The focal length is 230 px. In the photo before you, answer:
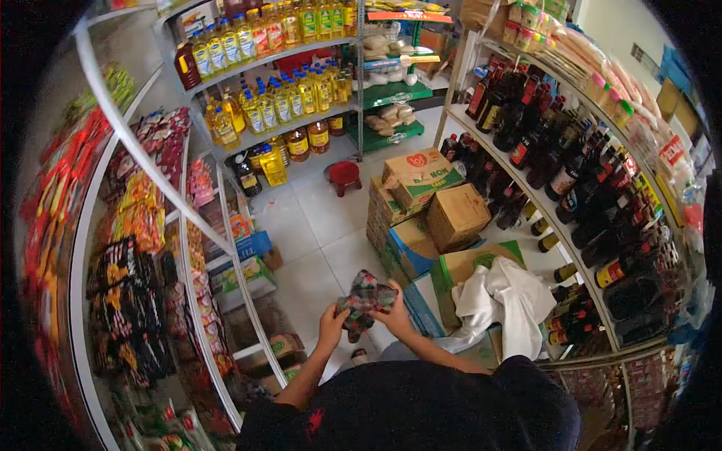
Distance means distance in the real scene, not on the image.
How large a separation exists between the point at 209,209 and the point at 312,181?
80.2 centimetres

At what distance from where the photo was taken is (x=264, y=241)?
1.213 metres

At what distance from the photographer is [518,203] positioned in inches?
39.39

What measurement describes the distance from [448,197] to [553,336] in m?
0.827

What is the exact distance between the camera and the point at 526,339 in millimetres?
502

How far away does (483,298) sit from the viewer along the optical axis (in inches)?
22.81

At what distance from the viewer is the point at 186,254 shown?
1.727 ft

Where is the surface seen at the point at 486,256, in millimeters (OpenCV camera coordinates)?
(420, 104, 743)

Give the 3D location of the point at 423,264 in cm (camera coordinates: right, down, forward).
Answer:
(22.0, 14.4, 88.7)

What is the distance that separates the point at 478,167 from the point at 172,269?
145.1 centimetres

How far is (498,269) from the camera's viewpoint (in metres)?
0.621

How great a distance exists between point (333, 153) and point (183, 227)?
4.370ft

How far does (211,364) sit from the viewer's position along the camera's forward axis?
39.1 cm

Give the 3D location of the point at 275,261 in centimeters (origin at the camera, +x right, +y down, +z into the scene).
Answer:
(-60.1, 21.6, 140.5)

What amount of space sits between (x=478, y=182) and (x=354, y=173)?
36.92 inches

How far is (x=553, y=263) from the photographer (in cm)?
91.8

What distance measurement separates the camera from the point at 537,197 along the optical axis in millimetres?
649

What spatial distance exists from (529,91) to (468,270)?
70.4 cm
